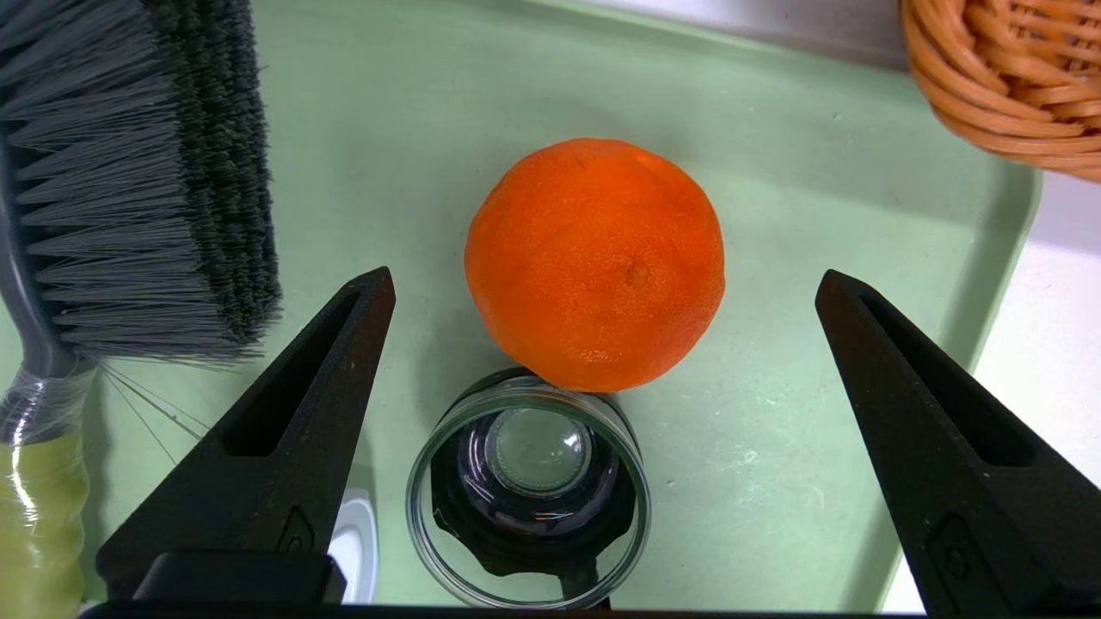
the orange fruit real width: 6.7 cm
lens-to-basket distance: 10.9 cm
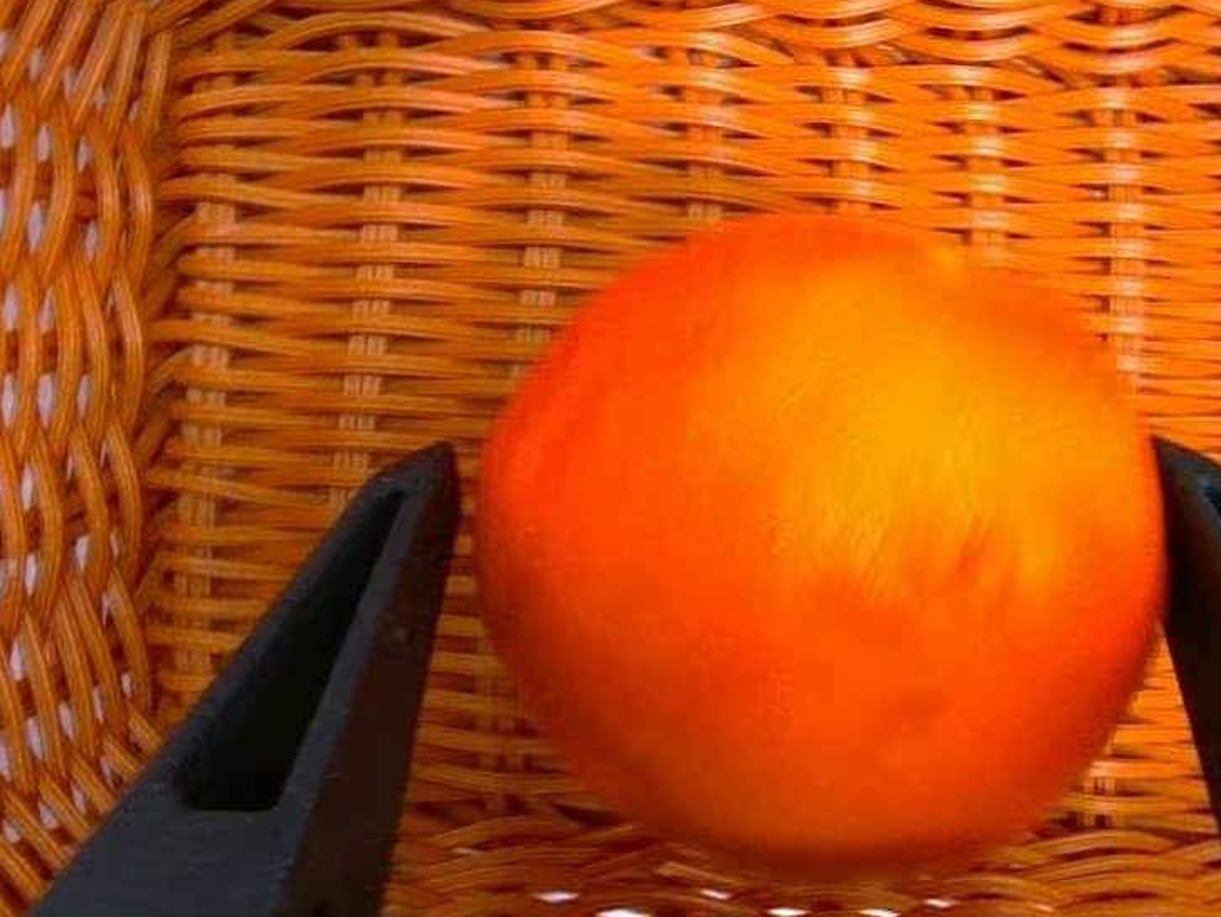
lens-to-basket distance: 15.7 cm
